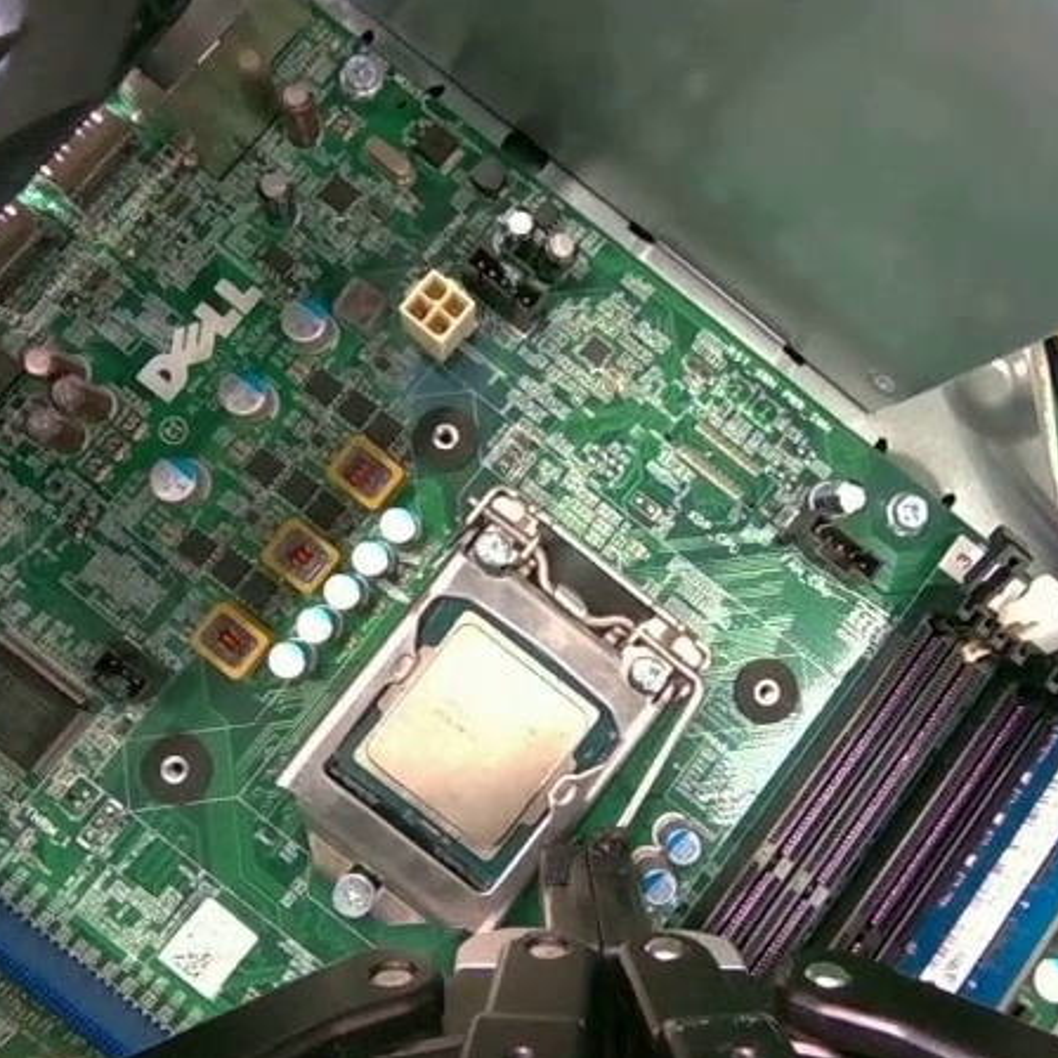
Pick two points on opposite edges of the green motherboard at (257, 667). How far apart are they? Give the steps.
Physical span ≈ 16.0 cm
Edge pixels: (53, 939), (592, 225)
Span in pixels = √((592 - 53)² + (939 - 225)²) = 895 px
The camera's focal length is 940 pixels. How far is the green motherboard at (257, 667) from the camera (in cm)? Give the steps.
Distance from the camera = focal length × physical span / span in pixels = 940 × 16.0 / 895 = 16.8 cm
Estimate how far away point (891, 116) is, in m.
0.12
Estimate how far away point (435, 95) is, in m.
0.19
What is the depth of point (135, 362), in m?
0.17
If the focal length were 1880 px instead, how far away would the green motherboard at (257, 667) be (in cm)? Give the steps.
Distance from the camera = focal length × physical span / span in pixels = 1880 × 16.0 / 895 = 33.6 cm
